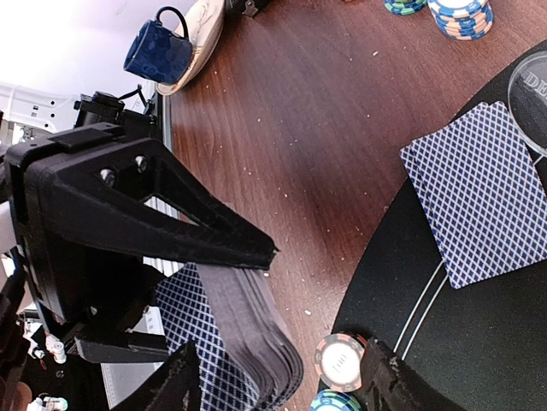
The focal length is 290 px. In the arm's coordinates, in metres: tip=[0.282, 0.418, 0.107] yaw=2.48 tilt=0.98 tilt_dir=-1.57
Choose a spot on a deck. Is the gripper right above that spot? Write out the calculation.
Deck: pixel (256, 334)
Spot straight below the gripper: (282, 359)
Gap right in the picture ~ 0.014 m, ignoring height (the point only appears left of the landing spot because of the viewpoint)
Gap up in the picture ~ 0.013 m
Picture right, in the arm's axes = (cos(yaw), sin(yaw)) = (cos(2.48), sin(2.48)) = (-0.789, 0.614)
Picture up, in the arm's axes = (-sin(yaw), cos(yaw)) = (-0.614, -0.789)
Move = gap right * picture right + gap up * picture up = 0.014 * (-0.789, 0.614) + 0.013 * (-0.614, -0.789) = (-0.019, -0.002) m
New position = tip + move = (0.282, 0.418) + (-0.019, -0.002) = (0.263, 0.416) m
Distance to move = sqrt((-0.019)**2 + (-0.002)**2) = 0.019 m
Lined up (within 0.02 m)? 0.019 < 0.02, so yes
